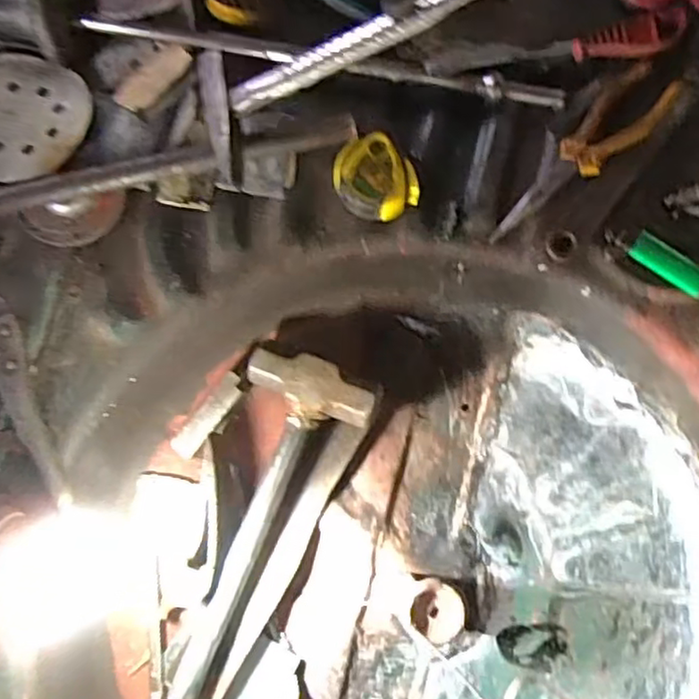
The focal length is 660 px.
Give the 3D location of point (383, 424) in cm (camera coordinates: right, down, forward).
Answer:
(3.6, 7.7, 67.8)

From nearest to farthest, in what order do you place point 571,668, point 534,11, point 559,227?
point 534,11 < point 559,227 < point 571,668

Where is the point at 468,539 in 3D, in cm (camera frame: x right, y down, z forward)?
(11.5, 18.3, 62.9)

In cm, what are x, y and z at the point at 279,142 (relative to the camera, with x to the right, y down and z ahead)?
(-5.9, -17.5, 55.9)

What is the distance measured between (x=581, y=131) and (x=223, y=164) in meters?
0.299

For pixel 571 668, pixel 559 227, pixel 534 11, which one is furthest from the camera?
pixel 571 668

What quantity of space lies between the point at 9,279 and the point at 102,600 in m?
0.305

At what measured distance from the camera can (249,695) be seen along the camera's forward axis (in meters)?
0.633

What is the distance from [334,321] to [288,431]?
126 millimetres

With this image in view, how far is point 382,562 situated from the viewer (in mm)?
628

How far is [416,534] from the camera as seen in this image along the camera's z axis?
2.075 feet

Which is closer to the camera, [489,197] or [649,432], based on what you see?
[489,197]

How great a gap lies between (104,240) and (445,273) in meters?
0.304

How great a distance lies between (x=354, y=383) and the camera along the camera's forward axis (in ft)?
2.041

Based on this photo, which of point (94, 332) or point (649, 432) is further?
point (649, 432)

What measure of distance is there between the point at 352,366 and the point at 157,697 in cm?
36.9

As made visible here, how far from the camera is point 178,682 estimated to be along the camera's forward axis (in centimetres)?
60.7

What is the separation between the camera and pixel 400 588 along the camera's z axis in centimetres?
61.9

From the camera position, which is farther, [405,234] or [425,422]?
[425,422]

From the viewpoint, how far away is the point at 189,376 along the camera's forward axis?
25.55 inches

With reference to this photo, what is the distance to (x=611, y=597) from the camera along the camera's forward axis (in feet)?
2.060

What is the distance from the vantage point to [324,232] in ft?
1.888

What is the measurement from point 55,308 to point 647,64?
0.541m
